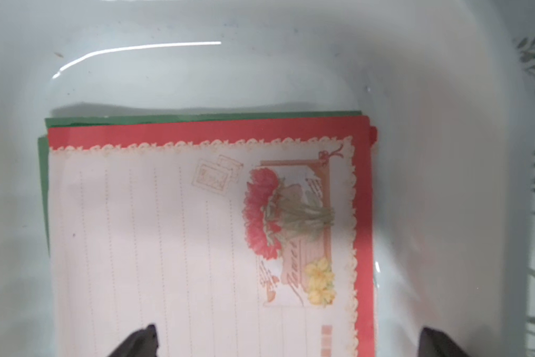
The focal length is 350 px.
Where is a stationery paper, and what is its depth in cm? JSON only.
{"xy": [210, 221], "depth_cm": 13.4}
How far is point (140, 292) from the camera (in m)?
0.14
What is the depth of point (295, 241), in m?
0.13
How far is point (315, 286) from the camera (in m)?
0.14
